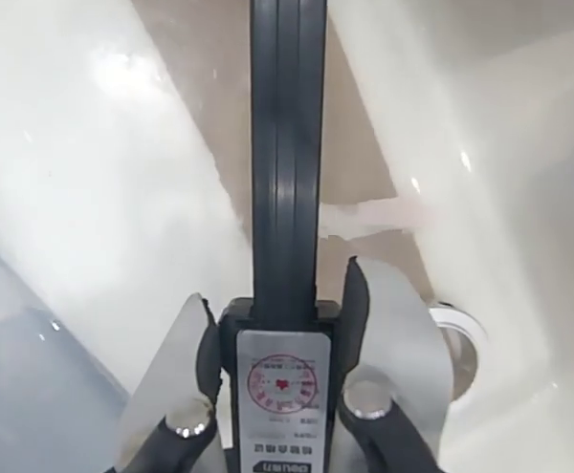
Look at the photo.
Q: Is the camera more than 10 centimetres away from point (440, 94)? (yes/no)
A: Yes
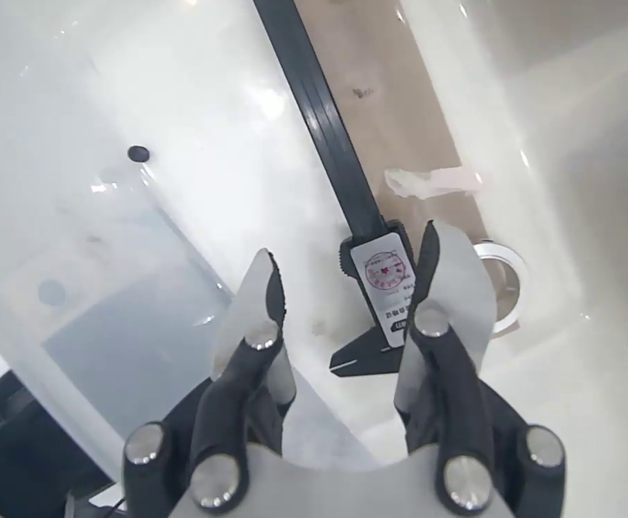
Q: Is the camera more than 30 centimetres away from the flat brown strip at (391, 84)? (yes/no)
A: No
